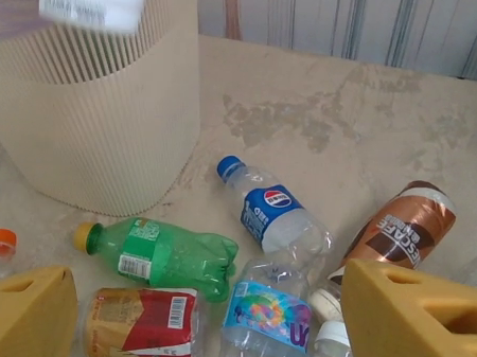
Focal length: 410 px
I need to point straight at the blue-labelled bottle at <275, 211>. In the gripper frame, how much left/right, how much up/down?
right 0.068 m and down 0.173 m
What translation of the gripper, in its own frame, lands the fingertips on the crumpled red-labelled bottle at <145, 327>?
left 0.046 m, down 0.210 m and forward 0.152 m
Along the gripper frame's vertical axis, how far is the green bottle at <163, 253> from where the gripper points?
down 0.192 m
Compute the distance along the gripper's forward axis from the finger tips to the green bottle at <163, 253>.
~0.215 m
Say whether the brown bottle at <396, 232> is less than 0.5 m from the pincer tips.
yes
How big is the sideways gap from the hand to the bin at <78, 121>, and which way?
left 0.110 m
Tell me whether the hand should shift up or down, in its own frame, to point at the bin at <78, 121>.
down
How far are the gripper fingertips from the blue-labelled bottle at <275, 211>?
~0.313 m
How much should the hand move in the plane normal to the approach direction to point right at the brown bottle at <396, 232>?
right 0.172 m and down 0.172 m
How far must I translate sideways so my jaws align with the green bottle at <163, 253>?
left 0.036 m
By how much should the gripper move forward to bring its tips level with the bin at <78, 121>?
~0.258 m
